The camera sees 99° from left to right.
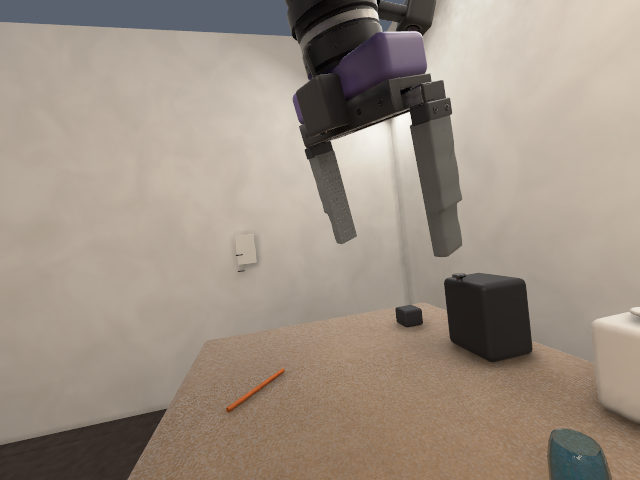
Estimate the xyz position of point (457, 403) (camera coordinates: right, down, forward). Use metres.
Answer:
(0.220, 0.261, 0.439)

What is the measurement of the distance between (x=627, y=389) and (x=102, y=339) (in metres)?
2.464

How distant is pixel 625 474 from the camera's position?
0.964ft

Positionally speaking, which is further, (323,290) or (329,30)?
(323,290)

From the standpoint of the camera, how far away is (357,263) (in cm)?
226.8

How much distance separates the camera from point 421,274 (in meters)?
2.134

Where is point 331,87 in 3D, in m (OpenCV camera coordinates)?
(0.008, -0.108, 0.194)

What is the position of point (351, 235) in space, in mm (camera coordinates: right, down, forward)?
(36, -5, 310)

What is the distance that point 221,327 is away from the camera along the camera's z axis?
2.035 meters

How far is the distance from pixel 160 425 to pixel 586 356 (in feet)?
4.766

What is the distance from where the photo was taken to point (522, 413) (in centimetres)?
40.1

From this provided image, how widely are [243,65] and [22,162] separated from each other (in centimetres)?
161.7

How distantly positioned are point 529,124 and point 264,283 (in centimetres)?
182.0

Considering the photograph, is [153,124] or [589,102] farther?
[153,124]

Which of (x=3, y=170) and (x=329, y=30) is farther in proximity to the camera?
(x=3, y=170)

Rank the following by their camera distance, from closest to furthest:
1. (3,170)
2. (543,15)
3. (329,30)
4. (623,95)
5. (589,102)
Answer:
1. (329,30)
2. (623,95)
3. (589,102)
4. (543,15)
5. (3,170)

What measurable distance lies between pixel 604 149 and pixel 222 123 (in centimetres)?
211.7

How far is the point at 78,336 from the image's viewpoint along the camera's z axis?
184.2 centimetres

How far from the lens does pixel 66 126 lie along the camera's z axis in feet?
6.055

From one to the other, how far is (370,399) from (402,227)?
1.999 metres

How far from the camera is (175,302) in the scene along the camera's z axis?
197.2cm

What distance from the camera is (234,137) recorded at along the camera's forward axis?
2.075 m

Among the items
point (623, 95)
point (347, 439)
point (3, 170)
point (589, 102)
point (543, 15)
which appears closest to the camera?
point (347, 439)
